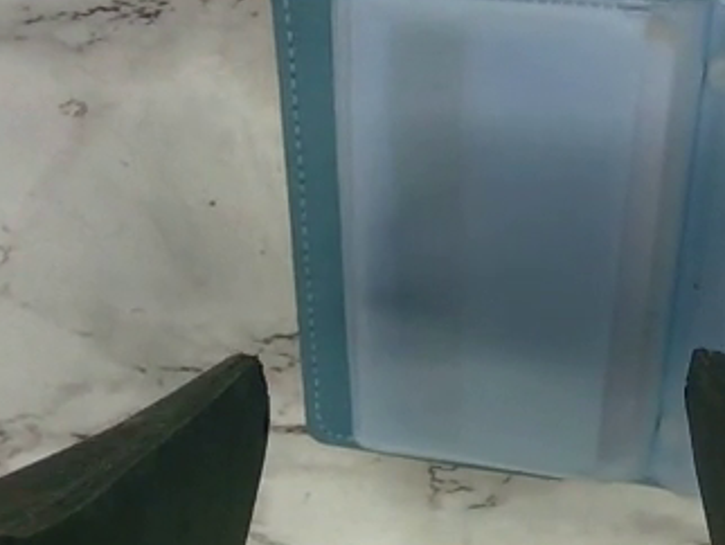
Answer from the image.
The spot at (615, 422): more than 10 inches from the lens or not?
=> Nope
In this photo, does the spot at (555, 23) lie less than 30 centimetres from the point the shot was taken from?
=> Yep
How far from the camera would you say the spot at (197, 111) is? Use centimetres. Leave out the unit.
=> 18.1
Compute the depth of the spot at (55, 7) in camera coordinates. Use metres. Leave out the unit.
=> 0.182
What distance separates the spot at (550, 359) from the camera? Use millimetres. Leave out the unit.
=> 170
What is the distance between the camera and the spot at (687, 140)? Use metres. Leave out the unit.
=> 0.143
